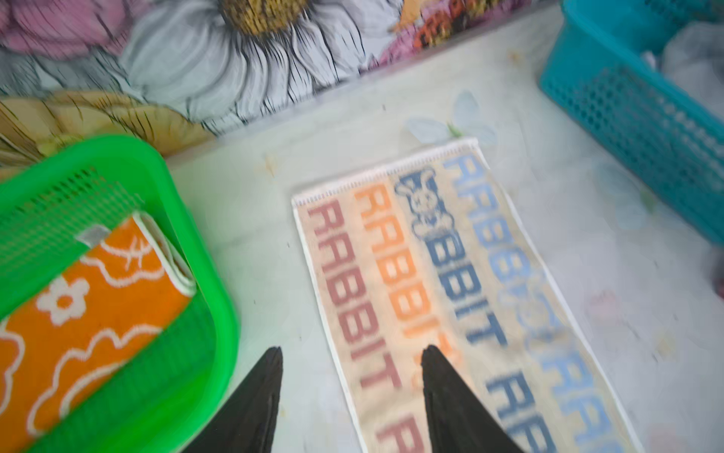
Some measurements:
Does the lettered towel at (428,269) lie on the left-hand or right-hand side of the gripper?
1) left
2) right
2)
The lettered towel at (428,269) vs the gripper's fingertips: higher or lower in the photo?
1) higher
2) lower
1)
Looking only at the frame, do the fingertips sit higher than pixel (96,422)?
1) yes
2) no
1)
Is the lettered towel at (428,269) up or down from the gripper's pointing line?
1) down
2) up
1)
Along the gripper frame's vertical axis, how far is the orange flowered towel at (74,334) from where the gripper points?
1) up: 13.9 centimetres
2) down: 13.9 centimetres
2)
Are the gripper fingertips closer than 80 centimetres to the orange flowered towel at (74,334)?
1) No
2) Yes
2)
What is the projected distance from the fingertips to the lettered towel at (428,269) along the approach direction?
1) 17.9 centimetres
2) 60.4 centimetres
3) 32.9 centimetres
1)
